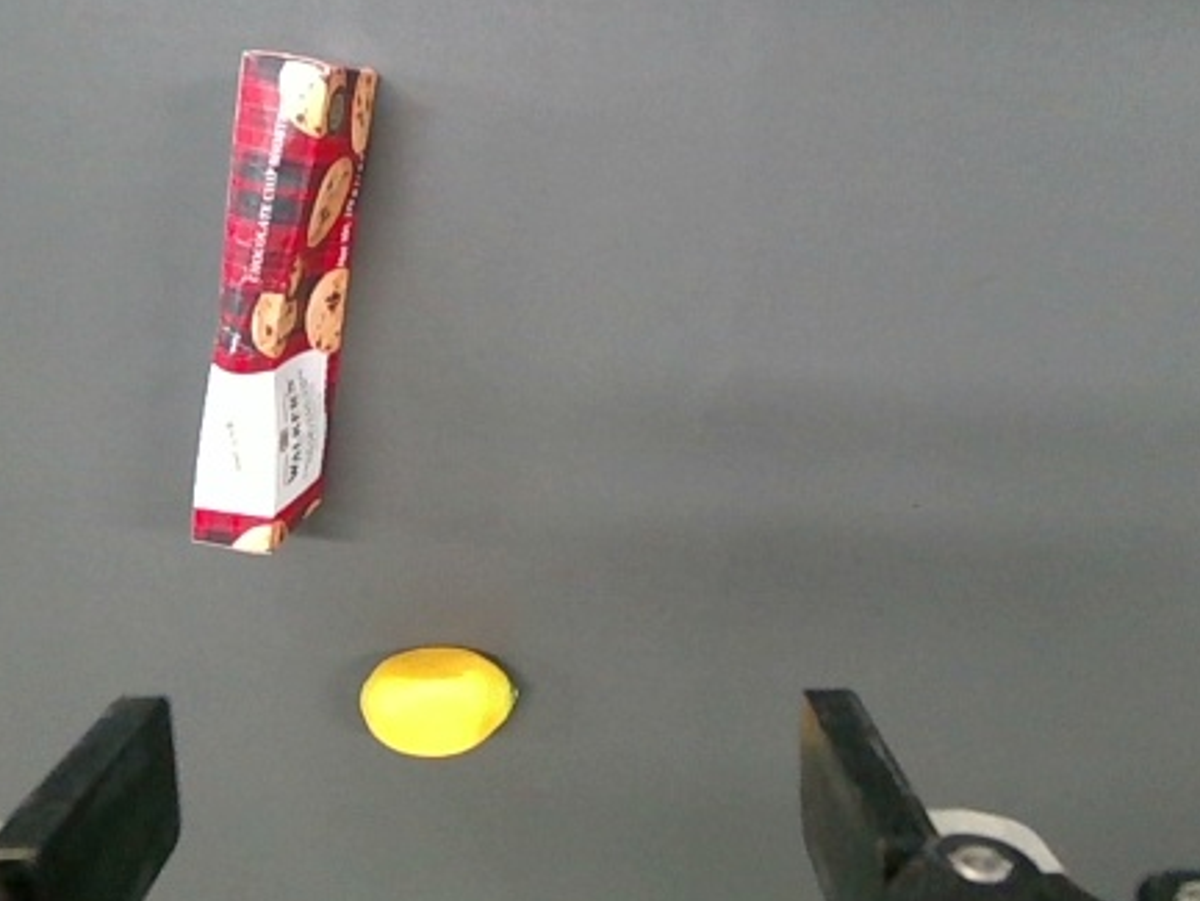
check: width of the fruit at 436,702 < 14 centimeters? yes
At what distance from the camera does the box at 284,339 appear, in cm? 50.1 centimeters
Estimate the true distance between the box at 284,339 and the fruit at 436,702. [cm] 21.3 centimeters
